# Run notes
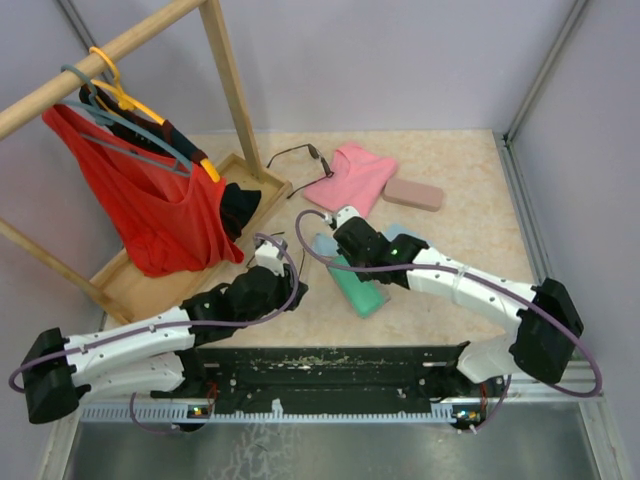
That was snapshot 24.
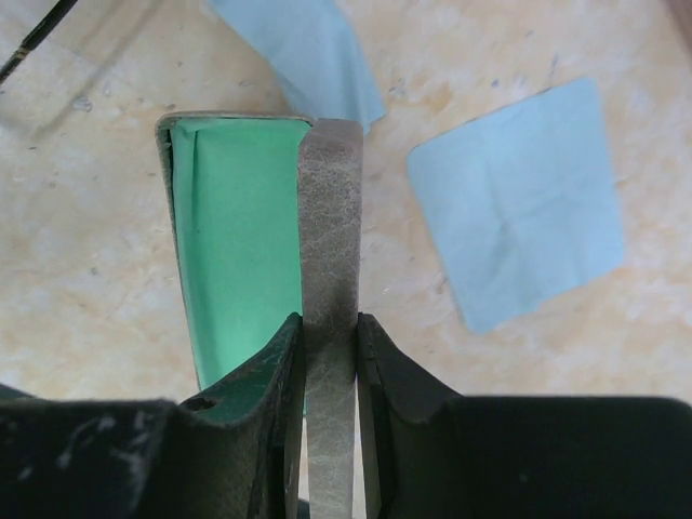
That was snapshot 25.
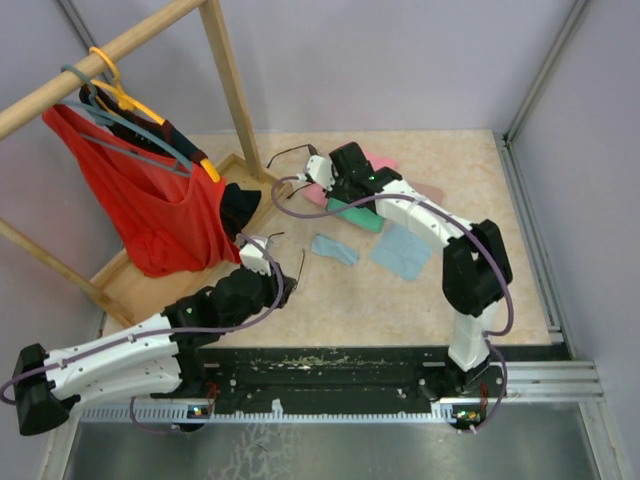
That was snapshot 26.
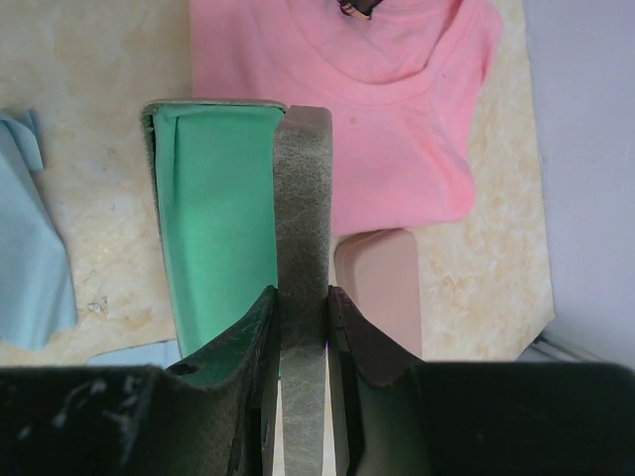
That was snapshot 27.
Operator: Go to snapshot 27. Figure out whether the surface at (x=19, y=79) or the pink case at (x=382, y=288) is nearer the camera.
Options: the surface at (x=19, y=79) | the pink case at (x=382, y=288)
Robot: the surface at (x=19, y=79)
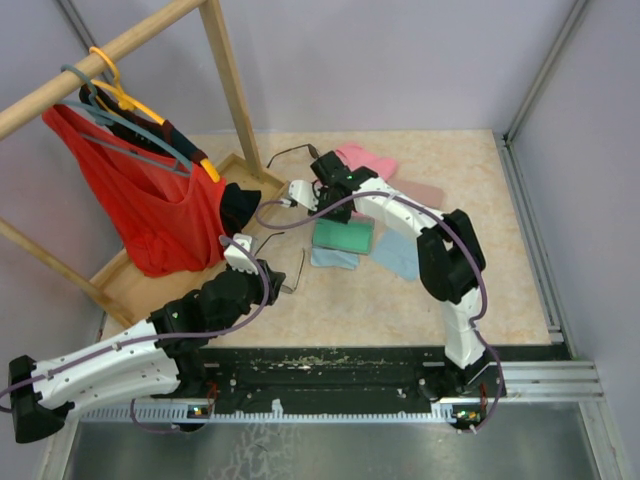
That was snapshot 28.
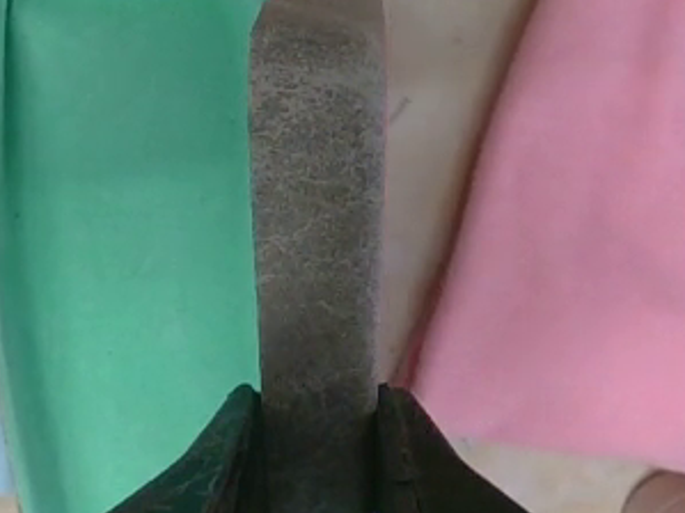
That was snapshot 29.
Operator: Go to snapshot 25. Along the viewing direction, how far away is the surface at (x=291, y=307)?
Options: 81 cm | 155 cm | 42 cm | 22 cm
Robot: 22 cm
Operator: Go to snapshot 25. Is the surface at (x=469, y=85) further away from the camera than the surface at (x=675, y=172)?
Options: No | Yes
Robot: No
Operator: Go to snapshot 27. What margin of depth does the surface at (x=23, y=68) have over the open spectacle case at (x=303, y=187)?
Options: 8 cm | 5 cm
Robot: 8 cm
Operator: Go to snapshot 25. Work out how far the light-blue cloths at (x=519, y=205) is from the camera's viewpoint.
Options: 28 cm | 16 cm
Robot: 28 cm
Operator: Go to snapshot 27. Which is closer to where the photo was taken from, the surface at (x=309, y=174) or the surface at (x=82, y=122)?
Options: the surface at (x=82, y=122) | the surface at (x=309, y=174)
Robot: the surface at (x=309, y=174)
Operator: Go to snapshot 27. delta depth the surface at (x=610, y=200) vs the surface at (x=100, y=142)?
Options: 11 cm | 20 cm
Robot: 20 cm
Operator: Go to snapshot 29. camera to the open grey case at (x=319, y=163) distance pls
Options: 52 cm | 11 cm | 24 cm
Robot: 11 cm
